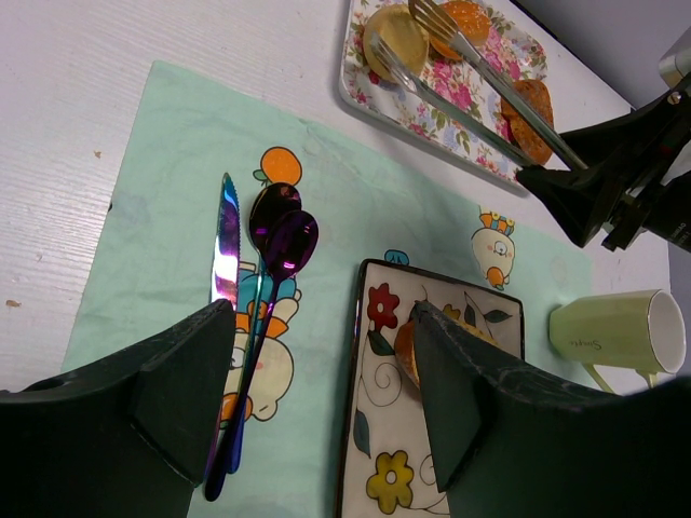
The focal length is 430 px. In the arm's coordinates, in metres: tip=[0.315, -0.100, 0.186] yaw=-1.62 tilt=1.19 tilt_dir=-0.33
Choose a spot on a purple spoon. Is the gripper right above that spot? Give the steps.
Purple spoon: at (292, 242)
Going straight down, the gripper lands at: (193, 332)
Error right in the image ≈ 0.059 m
Error up in the image ≈ 0.065 m
Image right, in the arm's axes = (cos(yaw), sin(yaw)) = (cos(-1.62), sin(-1.62)) = (-0.049, -0.999)
Image up, in the arm's axes = (-sin(yaw), cos(yaw)) = (0.999, -0.049)
Move = error right × image right + error up × image up = 0.059 × (-0.049, -0.999) + 0.065 × (0.999, -0.049) = (0.062, -0.062) m
Goal = tip + move = (0.315, -0.100) + (0.062, -0.062) = (0.377, -0.162) m
Distance to move = √(0.062² + (-0.062)²) = 0.088 m
Lined up (within 0.02 m)? 0.088 ≥ 0.02, so no
